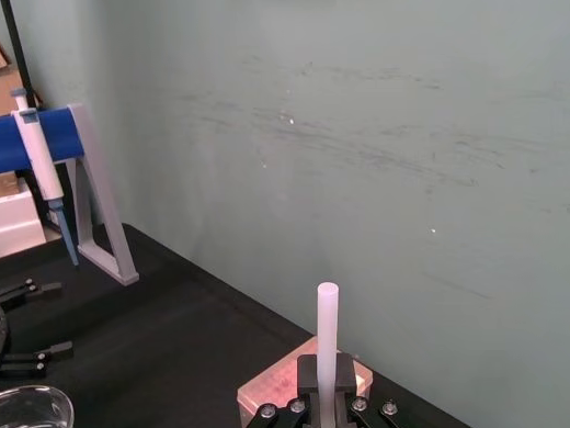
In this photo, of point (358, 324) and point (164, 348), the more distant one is point (358, 324).
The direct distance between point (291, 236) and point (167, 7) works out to 61.1cm.
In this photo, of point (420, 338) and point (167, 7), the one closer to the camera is point (420, 338).
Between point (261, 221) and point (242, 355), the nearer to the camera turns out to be point (242, 355).
